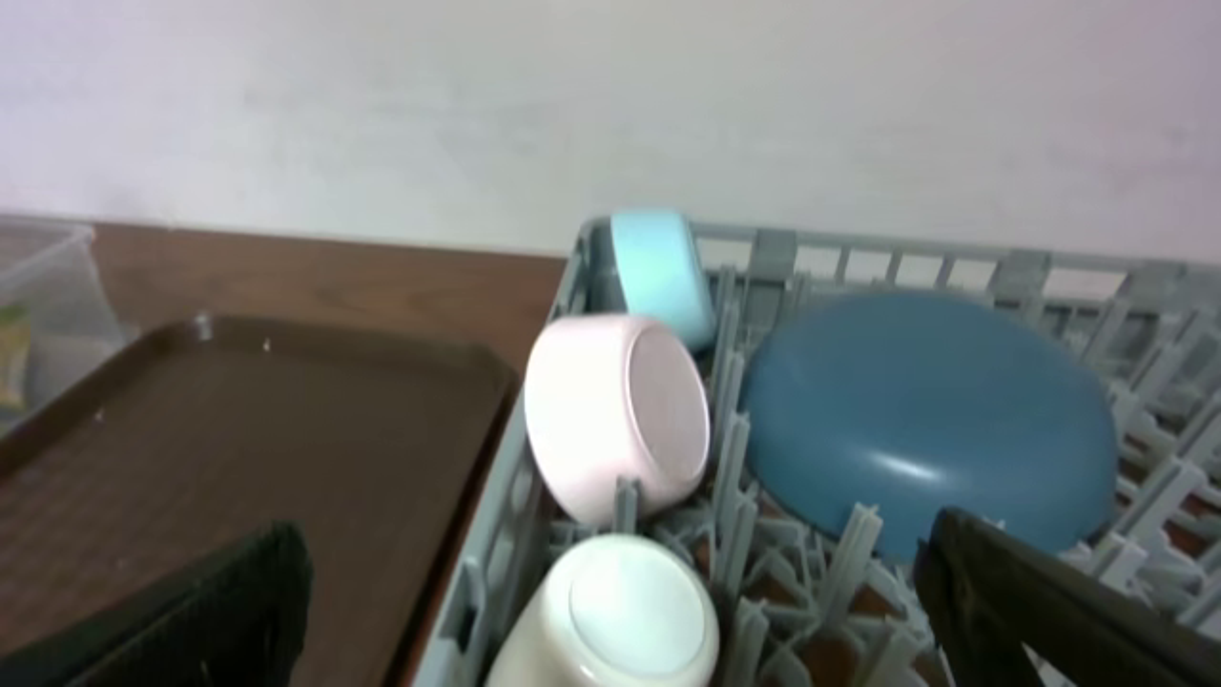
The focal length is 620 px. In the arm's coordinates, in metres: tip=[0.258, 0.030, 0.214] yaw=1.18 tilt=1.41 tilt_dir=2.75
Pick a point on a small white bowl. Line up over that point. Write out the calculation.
Small white bowl: pixel (617, 407)
Spot straight below the gripper: below the picture
Error right in the picture ≈ 0.005 m
Error up in the picture ≈ 0.166 m
Picture right, in the arm's axes = (cos(yaw), sin(yaw)) = (cos(1.18), sin(1.18)) = (0.381, 0.925)
Picture up, in the arm's axes = (-sin(yaw), cos(yaw)) = (-0.925, 0.381)
Move = error right · picture right + error up · picture up = 0.005 · (0.381, 0.925) + 0.166 · (-0.925, 0.381) = (-0.152, 0.068) m
New position = tip + move = (0.258, 0.030) + (-0.152, 0.068) = (0.106, 0.098) m
Distance to move = √((-0.152)² + 0.068²) = 0.167 m
Lined up already (within 0.02 m)? 0.167 ≥ 0.02, so no
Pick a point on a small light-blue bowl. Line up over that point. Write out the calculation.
Small light-blue bowl: pixel (655, 254)
Spot straight below the gripper: below the picture
Error right in the picture ≈ 0.030 m
Error up in the picture ≈ 0.295 m
Picture right, in the arm's axes = (cos(yaw), sin(yaw)) = (cos(1.18), sin(1.18)) = (0.381, 0.925)
Picture up, in the arm's axes = (-sin(yaw), cos(yaw)) = (-0.925, 0.381)
Move = error right · picture right + error up · picture up = 0.030 · (0.381, 0.925) + 0.295 · (-0.925, 0.381) = (-0.261, 0.140) m
New position = tip + move = (0.258, 0.030) + (-0.261, 0.140) = (-0.003, 0.170) m
Distance to move = √((-0.261)² + 0.140²) = 0.296 m
Lined up already (within 0.02 m)? 0.296 ≥ 0.02, so no
